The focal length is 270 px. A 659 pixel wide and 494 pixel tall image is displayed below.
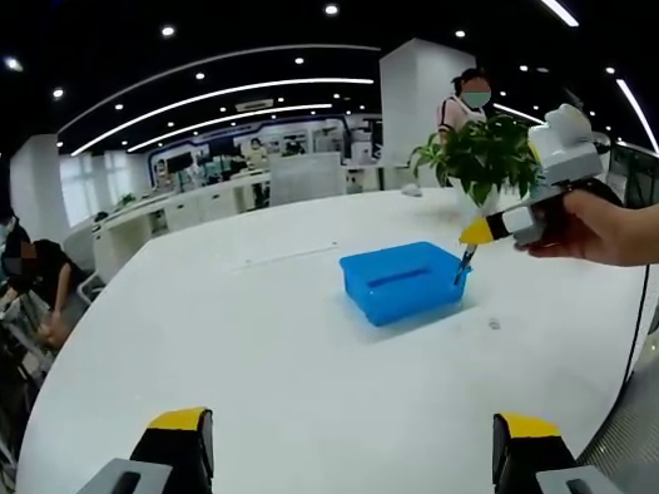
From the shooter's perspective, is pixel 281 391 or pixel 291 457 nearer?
pixel 291 457

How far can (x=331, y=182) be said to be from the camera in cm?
162.3

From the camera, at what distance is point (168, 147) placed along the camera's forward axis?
453.2cm

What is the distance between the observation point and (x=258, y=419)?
0.217 m

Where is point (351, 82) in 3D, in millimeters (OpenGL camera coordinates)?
(336, 3198, -4385)

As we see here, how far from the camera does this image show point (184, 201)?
93.78 inches

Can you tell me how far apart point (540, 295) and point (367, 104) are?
559.7 cm

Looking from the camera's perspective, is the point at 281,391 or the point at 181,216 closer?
the point at 281,391

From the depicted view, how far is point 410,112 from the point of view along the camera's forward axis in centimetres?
277.0

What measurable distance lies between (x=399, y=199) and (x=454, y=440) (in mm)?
956

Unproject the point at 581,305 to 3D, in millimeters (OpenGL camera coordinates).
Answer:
(434, -83, -293)

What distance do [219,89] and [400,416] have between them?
4884 mm

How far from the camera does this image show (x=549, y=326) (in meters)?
0.271

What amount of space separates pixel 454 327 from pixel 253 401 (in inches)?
10.48

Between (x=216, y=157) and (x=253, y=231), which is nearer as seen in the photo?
(x=253, y=231)

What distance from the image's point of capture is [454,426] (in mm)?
180

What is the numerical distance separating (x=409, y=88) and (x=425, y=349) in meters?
3.230

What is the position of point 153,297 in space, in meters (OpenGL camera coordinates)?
(-0.392, -0.096, -0.485)

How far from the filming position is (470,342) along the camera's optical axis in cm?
27.9

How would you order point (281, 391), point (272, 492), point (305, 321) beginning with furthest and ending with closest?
1. point (305, 321)
2. point (281, 391)
3. point (272, 492)

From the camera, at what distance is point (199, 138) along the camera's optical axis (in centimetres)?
462.9

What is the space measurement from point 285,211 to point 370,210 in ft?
1.096

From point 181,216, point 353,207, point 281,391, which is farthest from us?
point 181,216
